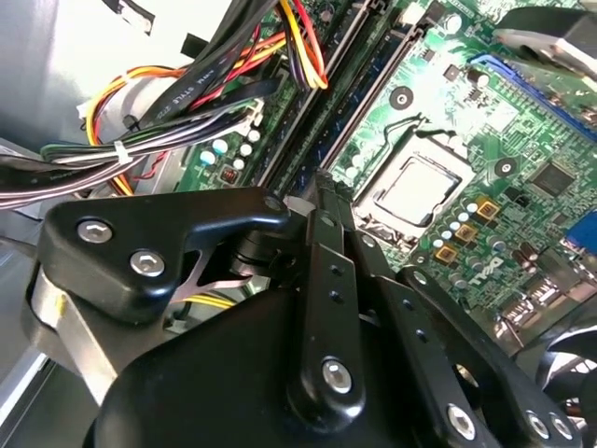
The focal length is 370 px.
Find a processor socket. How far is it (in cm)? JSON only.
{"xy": [422, 177], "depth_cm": 20.4}
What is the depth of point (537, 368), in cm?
20.4
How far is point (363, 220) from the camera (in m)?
0.219
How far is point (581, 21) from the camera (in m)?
0.110
